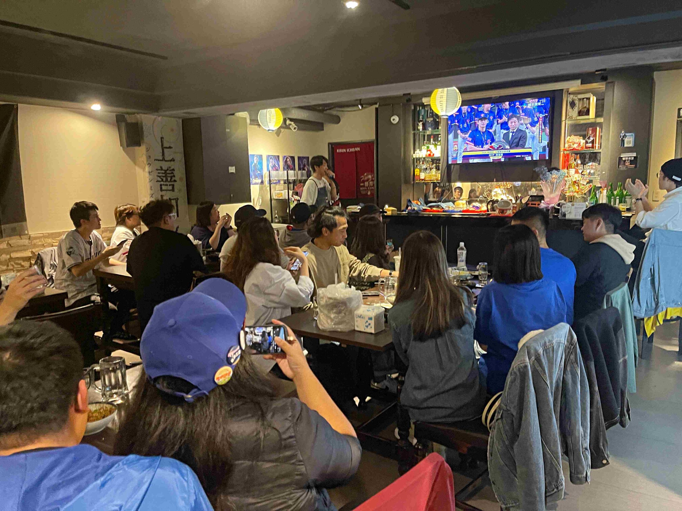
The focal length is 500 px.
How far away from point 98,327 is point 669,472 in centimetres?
492

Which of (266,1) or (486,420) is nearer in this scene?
(486,420)

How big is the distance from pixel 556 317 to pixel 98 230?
5860 mm

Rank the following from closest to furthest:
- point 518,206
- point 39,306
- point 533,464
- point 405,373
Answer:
point 533,464, point 405,373, point 39,306, point 518,206

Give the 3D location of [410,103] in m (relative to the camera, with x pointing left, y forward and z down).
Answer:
(-1.18, 8.52, -2.58)

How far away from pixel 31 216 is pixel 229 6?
11.4 ft

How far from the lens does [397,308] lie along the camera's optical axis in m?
2.25

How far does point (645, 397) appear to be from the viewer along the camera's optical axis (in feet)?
11.6

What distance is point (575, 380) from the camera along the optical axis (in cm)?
202

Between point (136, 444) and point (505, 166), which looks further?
point (505, 166)

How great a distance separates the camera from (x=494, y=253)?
2.53 metres

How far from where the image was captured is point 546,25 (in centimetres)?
405

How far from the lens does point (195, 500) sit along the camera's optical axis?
0.79 m

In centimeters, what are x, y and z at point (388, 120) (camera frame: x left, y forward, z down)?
(-82, 871, -234)

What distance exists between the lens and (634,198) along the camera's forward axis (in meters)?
6.04

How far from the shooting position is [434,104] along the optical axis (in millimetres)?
6703

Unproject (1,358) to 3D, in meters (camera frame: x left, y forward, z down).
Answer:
(0.56, 0.84, 0.17)

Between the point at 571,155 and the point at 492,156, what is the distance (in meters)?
1.18

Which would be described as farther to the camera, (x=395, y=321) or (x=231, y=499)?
(x=395, y=321)

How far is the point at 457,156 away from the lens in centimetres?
851

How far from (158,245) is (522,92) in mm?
6434

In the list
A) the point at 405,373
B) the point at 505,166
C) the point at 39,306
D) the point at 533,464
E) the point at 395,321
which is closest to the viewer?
the point at 533,464

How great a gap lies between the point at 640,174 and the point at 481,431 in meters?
6.21
